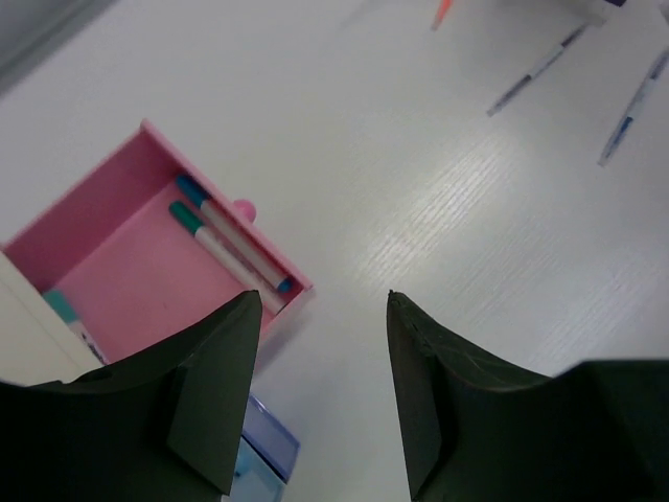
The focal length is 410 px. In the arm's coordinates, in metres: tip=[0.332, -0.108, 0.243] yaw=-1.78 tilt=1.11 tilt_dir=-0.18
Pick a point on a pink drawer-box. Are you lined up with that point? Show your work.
Pink drawer-box: at (136, 276)
Going straight down, the gripper lands at: (348, 331)
Error right in the picture ≈ -0.154 m
Error up in the picture ≈ 0.039 m
Picture right, in the arm's axes = (cos(yaw), sin(yaw)) = (cos(-1.78), sin(-1.78)) = (-0.208, -0.978)
Picture up, in the arm's axes = (-sin(yaw), cos(yaw)) = (0.978, -0.208)
Move = error right * picture right + error up * picture up = -0.154 * (-0.208, -0.978) + 0.039 * (0.978, -0.208) = (0.070, 0.142) m
New position = tip + move = (0.332, -0.108) + (0.070, 0.142) = (0.402, 0.034) m
Length of the move = sqrt(0.070^2 + 0.142^2) = 0.158 m
Lined up (within 0.02 m)? 0.158 >= 0.02, so no
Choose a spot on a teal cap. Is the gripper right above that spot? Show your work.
Teal cap: at (180, 209)
Going straight down, the gripper lands at: (348, 331)
Error right in the picture ≈ -0.120 m
Error up in the picture ≈ 0.087 m
Picture right, in the arm's axes = (cos(yaw), sin(yaw)) = (cos(-1.78), sin(-1.78)) = (-0.208, -0.978)
Picture up, in the arm's axes = (-sin(yaw), cos(yaw)) = (0.978, -0.208)
Move = error right * picture right + error up * picture up = -0.120 * (-0.208, -0.978) + 0.087 * (0.978, -0.208) = (0.110, 0.099) m
New position = tip + move = (0.332, -0.108) + (0.110, 0.099) = (0.442, -0.009) m
Length of the move = sqrt(0.110^2 + 0.099^2) = 0.148 m
Lined up (within 0.02 m)? 0.148 >= 0.02, so no
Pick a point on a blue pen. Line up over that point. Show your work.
Blue pen: at (547, 62)
Going straight down, the gripper lands at: (348, 331)
Error right in the picture ≈ 0.211 m
Error up in the picture ≈ 0.268 m
Picture right, in the arm's axes = (cos(yaw), sin(yaw)) = (cos(-1.78), sin(-1.78)) = (-0.208, -0.978)
Picture up, in the arm's axes = (-sin(yaw), cos(yaw)) = (0.978, -0.208)
Move = error right * picture right + error up * picture up = 0.211 * (-0.208, -0.978) + 0.268 * (0.978, -0.208) = (0.218, -0.262) m
New position = tip + move = (0.332, -0.108) + (0.218, -0.262) = (0.550, -0.370) m
Length of the move = sqrt(0.218^2 + (-0.262)^2) = 0.341 m
Lined up already (within 0.02 m)? 0.341 >= 0.02, so no
